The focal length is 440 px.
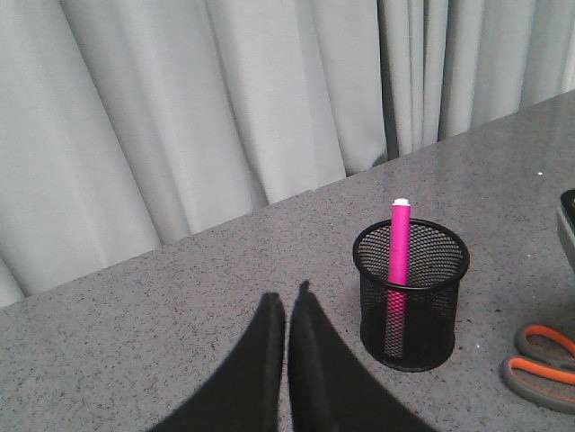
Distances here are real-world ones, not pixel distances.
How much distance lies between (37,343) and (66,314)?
0.039m

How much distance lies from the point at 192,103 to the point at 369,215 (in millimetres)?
255

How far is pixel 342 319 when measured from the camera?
1.390 ft

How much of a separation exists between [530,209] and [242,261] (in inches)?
13.75

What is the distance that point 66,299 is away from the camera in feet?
1.621

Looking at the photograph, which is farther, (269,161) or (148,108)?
(269,161)

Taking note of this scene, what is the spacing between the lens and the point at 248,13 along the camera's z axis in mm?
490

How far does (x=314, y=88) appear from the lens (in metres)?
0.560

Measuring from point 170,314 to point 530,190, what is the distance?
461mm

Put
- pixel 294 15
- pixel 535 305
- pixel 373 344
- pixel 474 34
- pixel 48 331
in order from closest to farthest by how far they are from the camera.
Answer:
1. pixel 373 344
2. pixel 535 305
3. pixel 48 331
4. pixel 294 15
5. pixel 474 34

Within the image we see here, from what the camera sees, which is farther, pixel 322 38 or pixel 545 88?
pixel 545 88

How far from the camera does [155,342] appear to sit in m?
0.427

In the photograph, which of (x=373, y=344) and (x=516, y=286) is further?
(x=516, y=286)

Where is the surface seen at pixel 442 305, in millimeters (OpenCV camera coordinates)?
(114, 79, 329)

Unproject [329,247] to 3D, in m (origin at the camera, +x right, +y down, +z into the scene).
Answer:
(0.048, 0.058, 0.520)

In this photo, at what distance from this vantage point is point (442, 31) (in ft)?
2.156

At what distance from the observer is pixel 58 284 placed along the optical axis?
532 mm

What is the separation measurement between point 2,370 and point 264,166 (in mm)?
357

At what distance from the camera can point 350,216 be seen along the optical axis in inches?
22.37

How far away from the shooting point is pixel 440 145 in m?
0.697

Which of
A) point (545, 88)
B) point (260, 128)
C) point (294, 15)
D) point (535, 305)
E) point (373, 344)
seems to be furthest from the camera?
point (545, 88)

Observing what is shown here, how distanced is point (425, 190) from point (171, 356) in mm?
380

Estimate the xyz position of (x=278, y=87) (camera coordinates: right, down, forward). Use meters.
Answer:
(-0.012, -0.134, 0.539)
